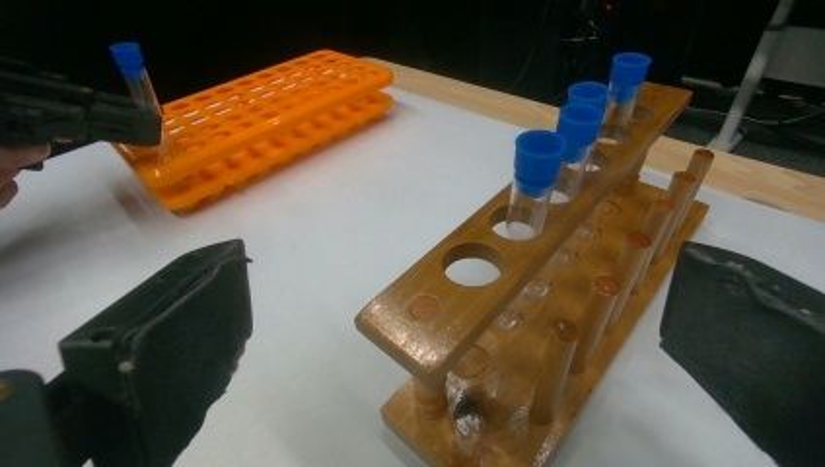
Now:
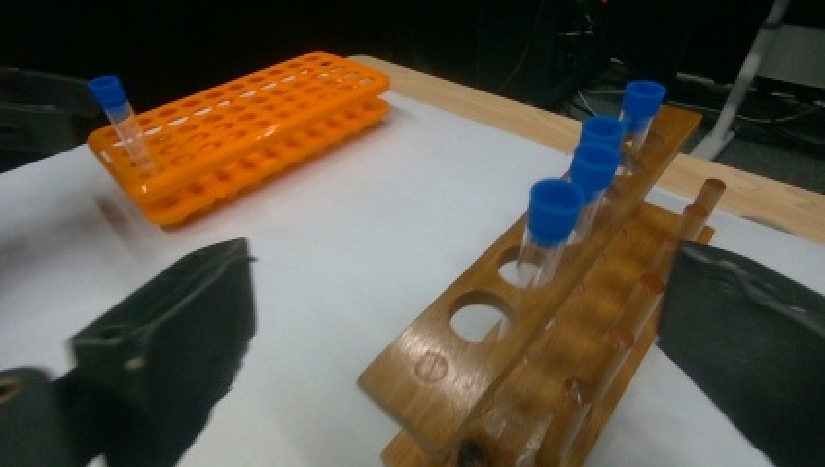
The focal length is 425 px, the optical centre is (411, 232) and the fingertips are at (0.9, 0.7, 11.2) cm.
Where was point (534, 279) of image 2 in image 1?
[523, 234]
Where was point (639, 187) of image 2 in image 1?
[627, 154]
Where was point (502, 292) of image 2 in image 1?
[493, 243]
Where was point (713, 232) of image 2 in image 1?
[707, 208]
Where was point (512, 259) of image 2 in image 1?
[503, 220]
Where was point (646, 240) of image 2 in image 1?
[641, 216]
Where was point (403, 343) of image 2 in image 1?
[398, 287]
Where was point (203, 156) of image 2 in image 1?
[213, 144]
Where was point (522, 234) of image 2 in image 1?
[510, 193]
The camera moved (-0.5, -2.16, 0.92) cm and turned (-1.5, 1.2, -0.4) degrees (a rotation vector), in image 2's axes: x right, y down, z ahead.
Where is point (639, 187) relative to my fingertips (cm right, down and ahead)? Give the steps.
Match in image 1: (627, 154)
Lens distortion: small
With the camera's turn undone = (627, 154) rotated by (1.5, -1.2, 0.4) degrees = (618, 145)
Shift in y = 145 - 187 = -42 px
Pixels from centre = 145 - 232 = -87 px
Depth = (focal length * move down - pixels from centre * move ahead) / shift = (425 * (-2.16) - (-87) * 0.92) / (-42) = (-918 - (-80.04)) / (-42) = -837.96 / (-42) = 20.0 cm
Right of the camera = (x - centre x) * depth / focal length = (639 - 411) * 20.0 / 425 = 10.7 cm
Down from the camera = (y - centre y) * depth / focal length = (187 - 232) * 20.0 / 425 = -2.1 cm
Offset = (right, down, depth) - fingertips = (10.7, -2.1, 20.0) - (0.9, 0.7, 11.2) = (9.8, -2.8, 8.8) cm
If I closed now, would that point be between the fingertips? no
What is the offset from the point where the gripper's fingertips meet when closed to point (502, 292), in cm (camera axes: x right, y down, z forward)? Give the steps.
Match in image 1: (493, 243)
Lens distortion: small
With the camera's turn undone = (493, 243) rotated by (1.5, -1.2, 0.4) degrees = (484, 232)
Shift in y = 232 - 292 = -60 px
Pixels from centre = 232 - 232 = 0 px
Depth = (focal length * move down - pixels from centre * move ahead) / shift = (425 * (-2.16) - 0 * 0.92) / (-60) = (-918 - 0) / (-60) = -918 / (-60) = 15.3 cm
Right of the camera = (x - centre x) * depth / focal length = (502 - 411) * 15.3 / 425 = 3.3 cm
Down from the camera = (y - centre y) * depth / focal length = (292 - 232) * 15.3 / 425 = 2.2 cm
Offset = (right, down, depth) - fingertips = (3.3, 2.2, 15.3) - (0.9, 0.7, 11.2) = (2.4, 1.5, 4.1) cm
If I closed now, would that point be between the fingertips? no
